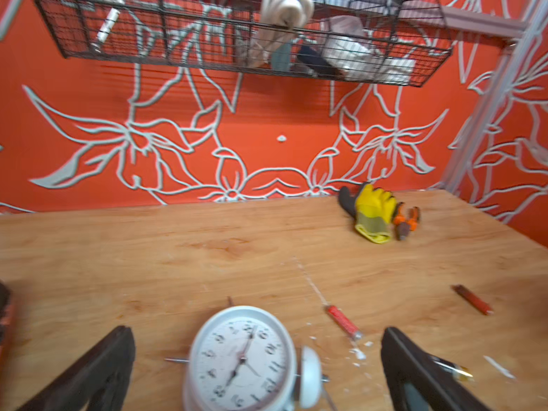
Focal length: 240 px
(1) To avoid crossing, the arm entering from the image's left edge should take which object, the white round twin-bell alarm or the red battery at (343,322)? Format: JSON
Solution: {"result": "the white round twin-bell alarm"}
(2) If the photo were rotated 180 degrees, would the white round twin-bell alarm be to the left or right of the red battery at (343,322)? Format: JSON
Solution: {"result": "right"}
